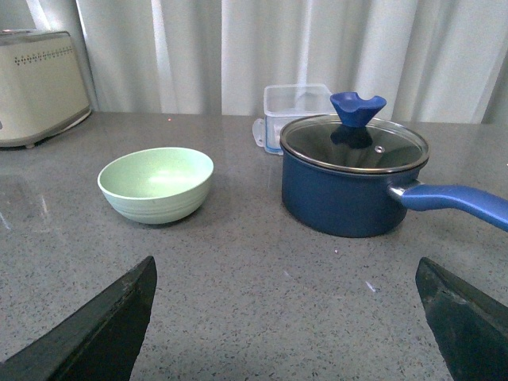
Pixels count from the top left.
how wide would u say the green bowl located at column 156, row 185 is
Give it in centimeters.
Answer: ~11.7 centimeters.
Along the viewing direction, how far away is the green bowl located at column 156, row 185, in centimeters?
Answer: ~43.1 centimeters.
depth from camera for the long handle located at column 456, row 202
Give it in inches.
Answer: ~10.1 inches.
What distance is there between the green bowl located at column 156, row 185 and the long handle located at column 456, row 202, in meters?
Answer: ~0.347 meters.
